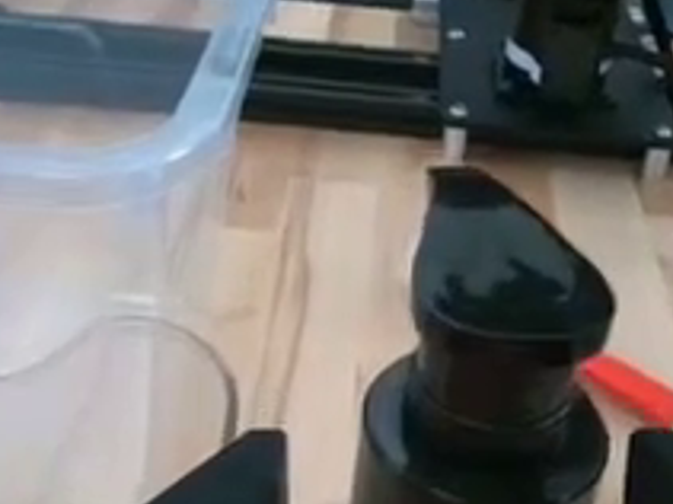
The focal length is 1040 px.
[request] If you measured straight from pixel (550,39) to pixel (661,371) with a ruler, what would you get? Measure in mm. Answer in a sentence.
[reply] Pixel (550,39) and pixel (661,371) are 204 mm apart.
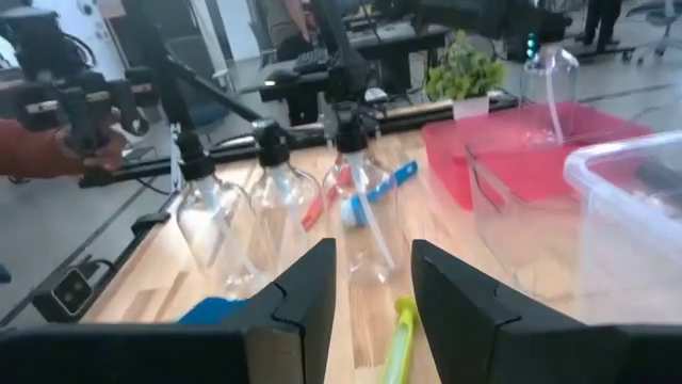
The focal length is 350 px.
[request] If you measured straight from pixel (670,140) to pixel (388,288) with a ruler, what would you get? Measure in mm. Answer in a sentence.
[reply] Pixel (670,140) and pixel (388,288) are 254 mm apart.
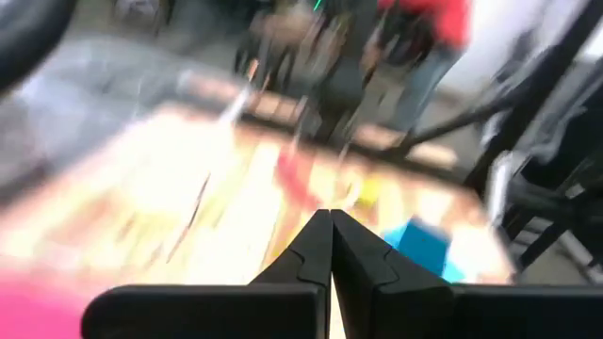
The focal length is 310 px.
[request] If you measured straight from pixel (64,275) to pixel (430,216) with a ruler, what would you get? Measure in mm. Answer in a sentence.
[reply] Pixel (64,275) and pixel (430,216) are 545 mm apart.
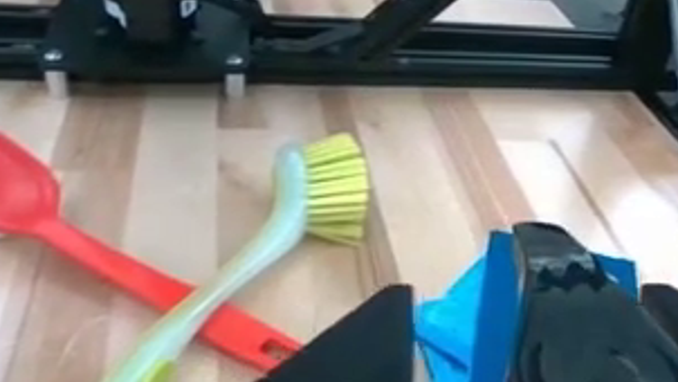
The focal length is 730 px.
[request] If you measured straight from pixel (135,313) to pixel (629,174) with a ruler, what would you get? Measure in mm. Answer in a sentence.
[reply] Pixel (135,313) and pixel (629,174) are 309 mm apart.
